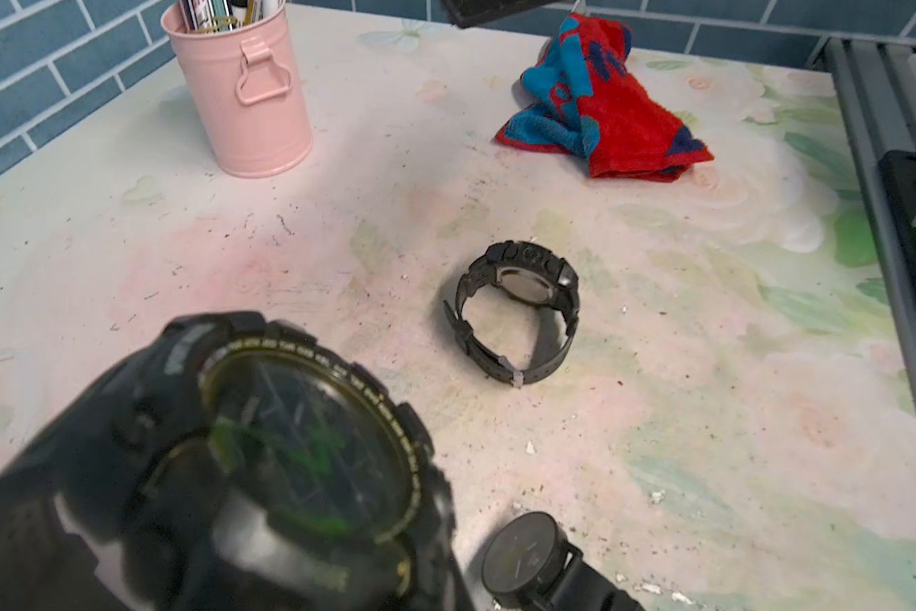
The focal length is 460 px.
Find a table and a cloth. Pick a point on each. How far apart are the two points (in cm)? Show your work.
Table: pixel (687, 404), depth ≈ 25.5 cm
Cloth: pixel (615, 119), depth ≈ 37.4 cm
Gap across the image ≈ 18.5 cm
Depth gap = 37.4 - 25.5 = 11.9 cm
Distance = √(gap across the image² + depth gap²) = √(18.5² + 11.9²) = 22.0 cm
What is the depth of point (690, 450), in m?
0.239
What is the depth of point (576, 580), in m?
0.172
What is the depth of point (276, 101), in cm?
36.8
